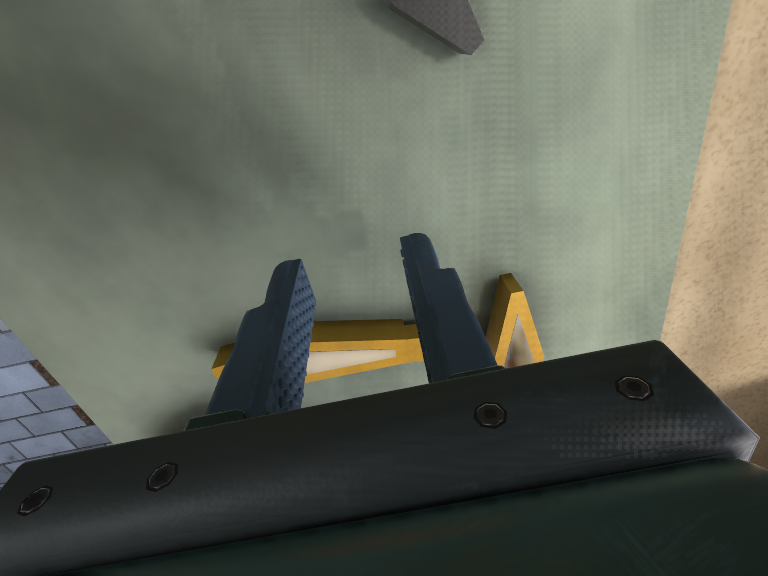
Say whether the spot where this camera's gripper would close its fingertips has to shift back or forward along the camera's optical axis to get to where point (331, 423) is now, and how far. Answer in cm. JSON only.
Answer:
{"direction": "back", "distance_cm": 8.9}

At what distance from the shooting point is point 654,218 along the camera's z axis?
0.199m

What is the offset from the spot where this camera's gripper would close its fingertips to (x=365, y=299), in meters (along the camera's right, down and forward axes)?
(0.001, 0.013, 0.061)

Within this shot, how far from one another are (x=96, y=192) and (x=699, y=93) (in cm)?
26.2

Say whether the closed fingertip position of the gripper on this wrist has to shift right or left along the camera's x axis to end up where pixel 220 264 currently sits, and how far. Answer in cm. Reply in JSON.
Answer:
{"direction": "left", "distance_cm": 7.0}

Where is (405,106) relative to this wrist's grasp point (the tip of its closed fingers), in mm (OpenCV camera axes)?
(19, -68, 12)

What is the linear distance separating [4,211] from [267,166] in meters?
0.118

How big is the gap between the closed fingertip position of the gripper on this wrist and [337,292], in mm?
60

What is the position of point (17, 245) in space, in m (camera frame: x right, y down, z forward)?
(-0.169, -0.020, 0.184)

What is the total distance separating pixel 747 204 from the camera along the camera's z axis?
21.2cm

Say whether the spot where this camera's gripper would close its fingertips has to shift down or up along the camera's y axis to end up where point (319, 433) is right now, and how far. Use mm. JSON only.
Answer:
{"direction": "down", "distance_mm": 29}

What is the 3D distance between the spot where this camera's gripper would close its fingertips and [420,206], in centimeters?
5.5

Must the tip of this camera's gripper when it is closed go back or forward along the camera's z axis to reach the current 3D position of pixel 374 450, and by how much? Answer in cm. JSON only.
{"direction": "back", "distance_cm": 9.5}

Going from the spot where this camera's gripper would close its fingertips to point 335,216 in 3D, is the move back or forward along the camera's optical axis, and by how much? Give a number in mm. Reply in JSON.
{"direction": "forward", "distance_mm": 35}

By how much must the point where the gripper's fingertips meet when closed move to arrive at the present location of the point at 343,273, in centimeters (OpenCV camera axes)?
(-1.0, 0.0, 5.2)

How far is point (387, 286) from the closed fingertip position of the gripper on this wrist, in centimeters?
5.9

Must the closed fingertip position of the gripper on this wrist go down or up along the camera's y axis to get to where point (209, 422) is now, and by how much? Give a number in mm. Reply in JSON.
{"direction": "down", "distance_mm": 34}

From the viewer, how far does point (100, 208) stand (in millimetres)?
178

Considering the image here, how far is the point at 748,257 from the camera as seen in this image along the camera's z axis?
23.0 centimetres

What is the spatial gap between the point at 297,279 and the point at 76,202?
11.8cm
